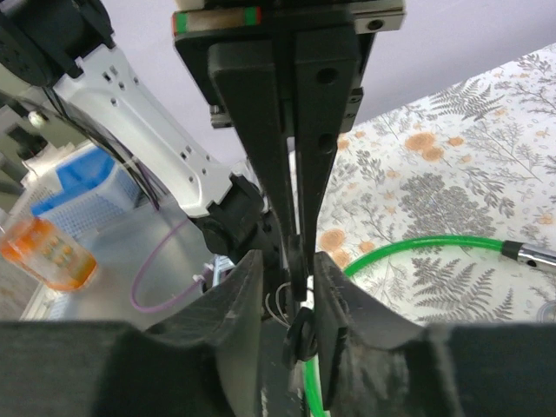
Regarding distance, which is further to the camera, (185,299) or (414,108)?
(414,108)

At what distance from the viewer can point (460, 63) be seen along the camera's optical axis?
0.68 meters

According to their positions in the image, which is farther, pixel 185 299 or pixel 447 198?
pixel 185 299

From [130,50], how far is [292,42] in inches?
24.66

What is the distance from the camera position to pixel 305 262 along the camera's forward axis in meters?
0.19

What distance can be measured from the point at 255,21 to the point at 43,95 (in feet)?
2.31

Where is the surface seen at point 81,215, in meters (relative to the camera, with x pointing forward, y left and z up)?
(0.840, 0.434, -0.016)

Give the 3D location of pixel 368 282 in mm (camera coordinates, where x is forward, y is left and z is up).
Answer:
(455, -111, -91)

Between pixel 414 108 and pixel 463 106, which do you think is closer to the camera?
pixel 463 106

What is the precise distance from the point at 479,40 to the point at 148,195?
71.0 cm

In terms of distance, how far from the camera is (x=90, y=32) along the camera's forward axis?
1.174 feet

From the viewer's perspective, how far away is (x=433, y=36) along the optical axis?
0.65m

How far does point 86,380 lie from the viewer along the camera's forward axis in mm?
32

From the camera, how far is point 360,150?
644 millimetres

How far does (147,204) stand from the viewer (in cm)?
85.6

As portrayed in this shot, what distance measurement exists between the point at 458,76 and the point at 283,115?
2.250 ft

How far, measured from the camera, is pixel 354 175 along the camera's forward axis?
606mm
